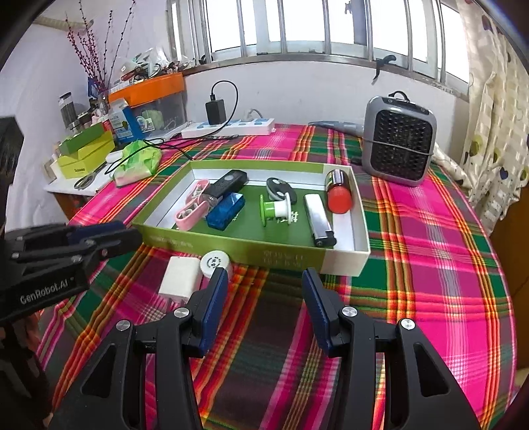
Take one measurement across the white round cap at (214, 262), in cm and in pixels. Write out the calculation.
True span ~ 2.7 cm
Edge pixels: (200, 268), (229, 257)
Span in pixels = sqrt((229 - 200)**2 + (268 - 257)**2) = 31 px
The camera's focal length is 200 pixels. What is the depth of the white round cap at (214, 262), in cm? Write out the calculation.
Depth = focal length * true span / span in pixels = 200 * 2.7 / 31 = 17.4 cm
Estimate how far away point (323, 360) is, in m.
0.12
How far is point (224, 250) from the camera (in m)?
0.18
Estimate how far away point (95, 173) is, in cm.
42.9
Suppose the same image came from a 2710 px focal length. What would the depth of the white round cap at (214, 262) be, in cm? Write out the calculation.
Depth = focal length * true span / span in pixels = 2710 * 2.7 / 31 = 236.0 cm
